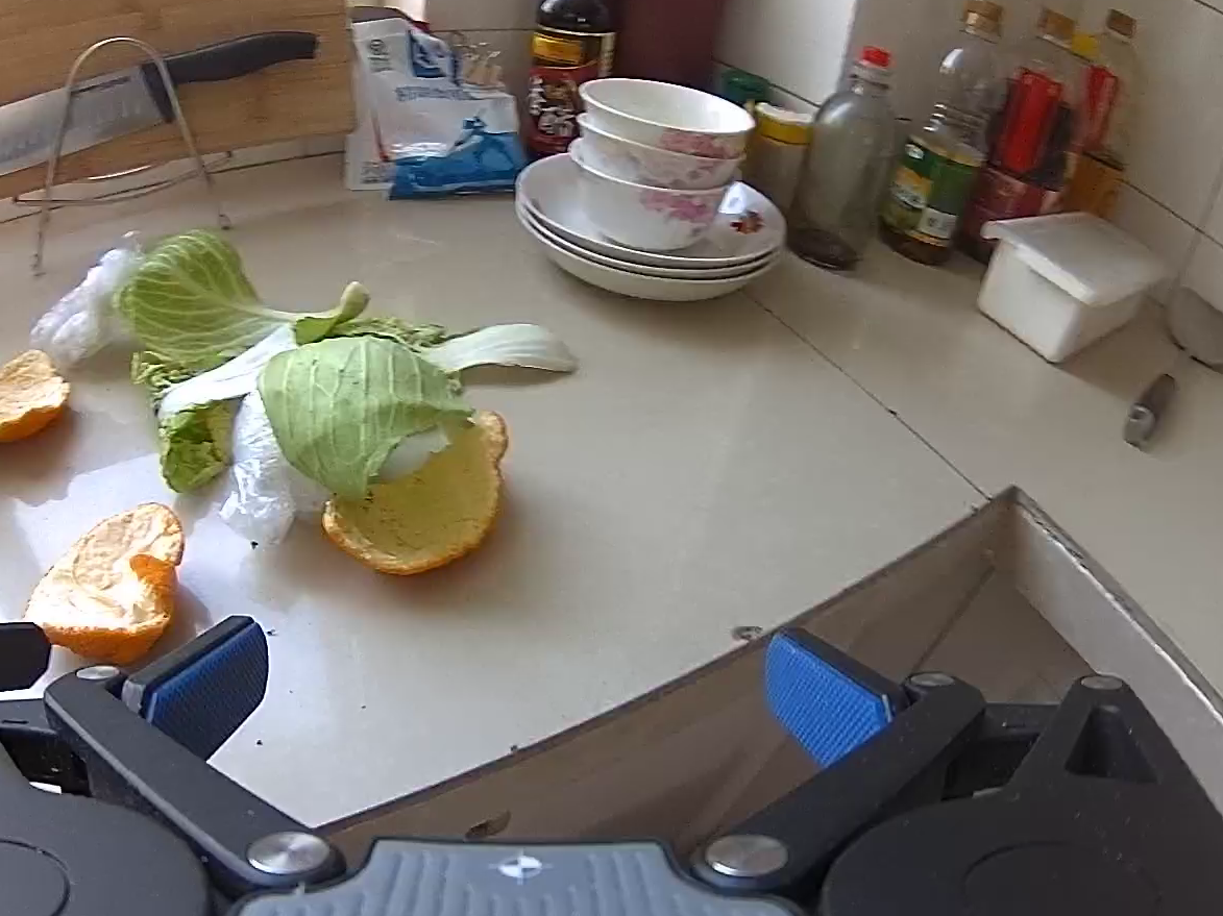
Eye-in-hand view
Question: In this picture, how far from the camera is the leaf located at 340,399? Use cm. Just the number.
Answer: 27.6

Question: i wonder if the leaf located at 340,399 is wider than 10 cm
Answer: Nope

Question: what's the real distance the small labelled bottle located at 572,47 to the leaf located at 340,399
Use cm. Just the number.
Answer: 43.6

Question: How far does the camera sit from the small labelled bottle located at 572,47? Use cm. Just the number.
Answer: 56.7

